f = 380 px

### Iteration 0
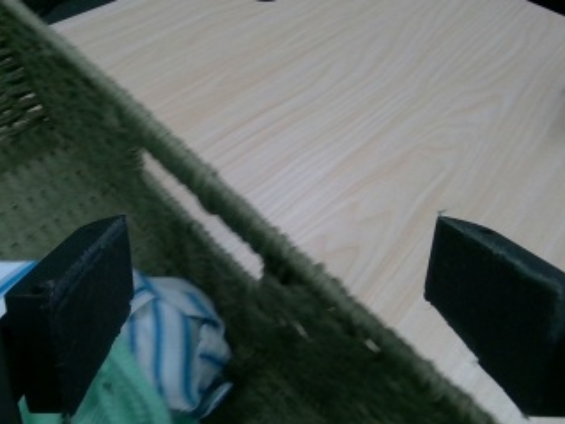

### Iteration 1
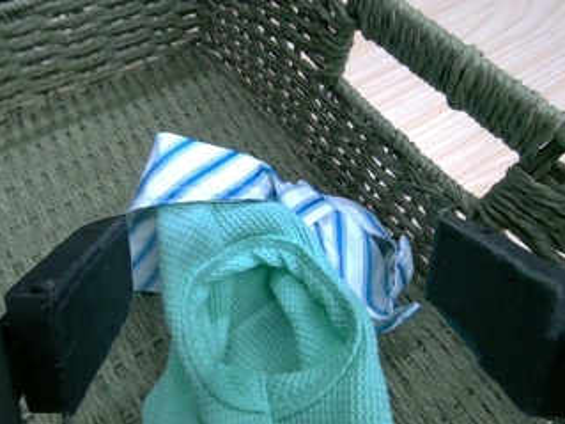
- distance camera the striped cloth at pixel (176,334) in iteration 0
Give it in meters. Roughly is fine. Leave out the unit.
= 0.18
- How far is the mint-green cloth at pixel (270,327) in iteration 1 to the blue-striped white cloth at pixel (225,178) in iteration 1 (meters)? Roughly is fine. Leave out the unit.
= 0.07
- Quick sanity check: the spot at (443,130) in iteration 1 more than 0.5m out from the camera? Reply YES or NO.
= NO
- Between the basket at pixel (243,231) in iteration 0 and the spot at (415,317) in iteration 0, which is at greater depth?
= spot at (415,317) in iteration 0
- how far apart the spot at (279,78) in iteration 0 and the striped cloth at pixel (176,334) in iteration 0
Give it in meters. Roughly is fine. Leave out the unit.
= 0.26
